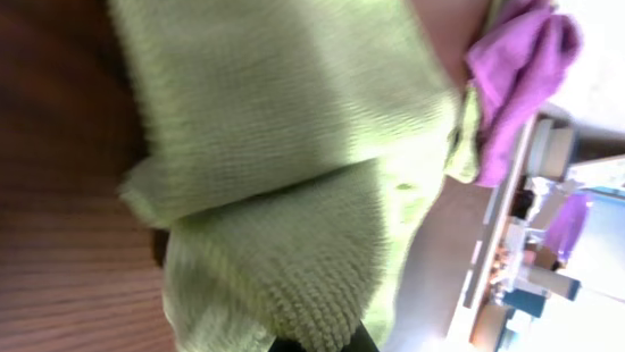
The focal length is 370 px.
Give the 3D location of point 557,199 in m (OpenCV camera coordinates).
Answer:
(0.736, 0.070, 1.091)

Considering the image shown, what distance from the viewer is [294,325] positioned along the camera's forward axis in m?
0.071

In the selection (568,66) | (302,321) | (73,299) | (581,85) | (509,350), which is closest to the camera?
(302,321)

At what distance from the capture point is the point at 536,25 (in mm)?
352

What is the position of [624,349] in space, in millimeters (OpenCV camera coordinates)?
(2180, 1212, 2505)

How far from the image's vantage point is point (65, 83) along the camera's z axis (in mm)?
90

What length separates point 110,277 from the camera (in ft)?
0.370

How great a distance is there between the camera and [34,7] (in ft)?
0.269

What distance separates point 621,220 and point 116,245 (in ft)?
11.117

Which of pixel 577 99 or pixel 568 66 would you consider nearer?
pixel 568 66

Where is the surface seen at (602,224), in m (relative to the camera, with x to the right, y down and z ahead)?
(2.132, 0.355, 2.651)

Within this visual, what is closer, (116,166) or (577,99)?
(116,166)

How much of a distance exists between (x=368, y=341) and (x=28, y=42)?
0.097 m

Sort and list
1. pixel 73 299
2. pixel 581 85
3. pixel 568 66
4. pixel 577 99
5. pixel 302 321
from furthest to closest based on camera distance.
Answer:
1. pixel 577 99
2. pixel 581 85
3. pixel 568 66
4. pixel 73 299
5. pixel 302 321

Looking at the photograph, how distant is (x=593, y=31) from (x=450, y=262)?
482mm

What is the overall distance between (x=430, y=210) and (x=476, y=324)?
0.879 meters

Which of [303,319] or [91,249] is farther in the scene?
[91,249]

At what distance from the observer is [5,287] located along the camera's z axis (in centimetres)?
9.1

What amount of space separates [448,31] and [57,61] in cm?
28.9

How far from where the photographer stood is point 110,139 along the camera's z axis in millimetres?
103

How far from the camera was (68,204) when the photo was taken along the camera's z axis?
3.86 inches

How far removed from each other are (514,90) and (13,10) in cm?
41.4

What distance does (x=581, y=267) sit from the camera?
8.834 ft
